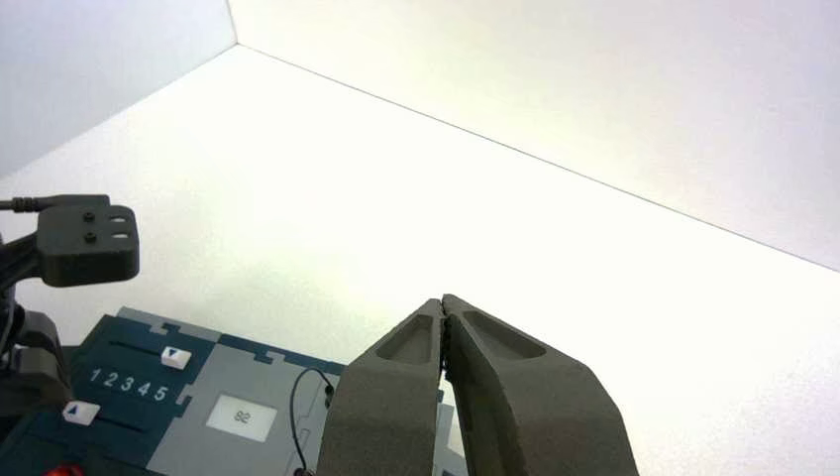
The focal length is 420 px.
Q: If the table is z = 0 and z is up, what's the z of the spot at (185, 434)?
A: about 88 mm
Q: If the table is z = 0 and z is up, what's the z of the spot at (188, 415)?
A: about 88 mm
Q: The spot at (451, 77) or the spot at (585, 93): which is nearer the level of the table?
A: the spot at (451, 77)
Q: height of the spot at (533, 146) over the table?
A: about 16 mm
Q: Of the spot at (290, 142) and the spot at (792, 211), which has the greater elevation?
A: the spot at (792, 211)
